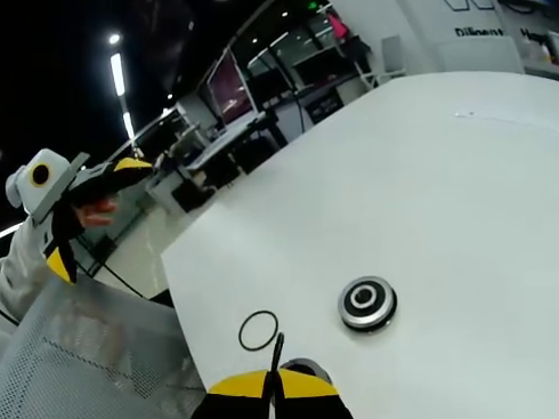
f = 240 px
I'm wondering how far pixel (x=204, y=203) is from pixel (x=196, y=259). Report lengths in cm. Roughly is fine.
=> 348
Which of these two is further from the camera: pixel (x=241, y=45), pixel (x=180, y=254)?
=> pixel (x=241, y=45)
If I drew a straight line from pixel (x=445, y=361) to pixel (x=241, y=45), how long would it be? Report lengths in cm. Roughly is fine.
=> 478
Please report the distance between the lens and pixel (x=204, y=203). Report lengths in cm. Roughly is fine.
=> 371
